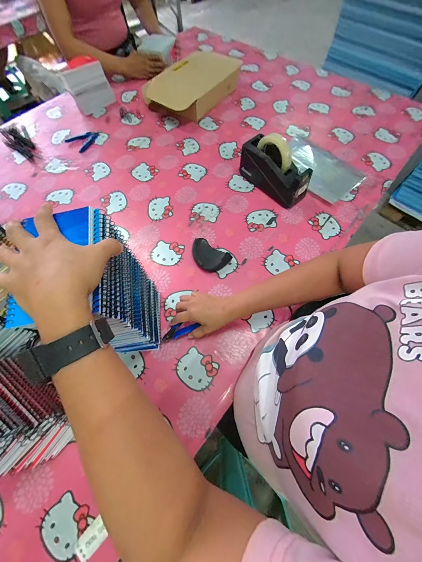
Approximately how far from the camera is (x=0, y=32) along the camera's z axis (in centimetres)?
120.0

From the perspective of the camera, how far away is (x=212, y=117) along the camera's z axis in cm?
79.7

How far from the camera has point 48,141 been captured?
0.764m

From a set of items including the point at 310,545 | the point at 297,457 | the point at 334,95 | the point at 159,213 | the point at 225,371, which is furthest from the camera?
the point at 334,95

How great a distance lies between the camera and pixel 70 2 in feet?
2.623

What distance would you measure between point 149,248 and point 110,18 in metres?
1.025

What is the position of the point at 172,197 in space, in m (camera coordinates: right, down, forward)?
(-0.114, -0.248, 0.645)

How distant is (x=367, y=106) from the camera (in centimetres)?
78.7

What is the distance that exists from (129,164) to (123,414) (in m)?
0.742

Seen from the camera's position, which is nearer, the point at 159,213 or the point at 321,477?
the point at 321,477

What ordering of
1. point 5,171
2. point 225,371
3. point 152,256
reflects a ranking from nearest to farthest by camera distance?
point 225,371
point 152,256
point 5,171

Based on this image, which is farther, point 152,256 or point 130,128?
point 130,128

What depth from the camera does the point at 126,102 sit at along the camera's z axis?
0.863 m

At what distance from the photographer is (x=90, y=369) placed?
0.167 m

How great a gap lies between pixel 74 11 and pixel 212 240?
1.078 m

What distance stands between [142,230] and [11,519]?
23.93 inches

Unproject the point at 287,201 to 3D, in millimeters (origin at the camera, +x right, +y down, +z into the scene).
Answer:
(211, -217, 592)

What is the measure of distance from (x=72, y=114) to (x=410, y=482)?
4.036ft

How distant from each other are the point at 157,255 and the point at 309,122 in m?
0.737

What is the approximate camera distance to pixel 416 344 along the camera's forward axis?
0.177m

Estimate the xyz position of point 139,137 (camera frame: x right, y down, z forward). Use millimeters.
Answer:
(-253, -506, 761)

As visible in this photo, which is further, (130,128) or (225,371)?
(130,128)

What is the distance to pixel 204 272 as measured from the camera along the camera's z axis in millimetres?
543
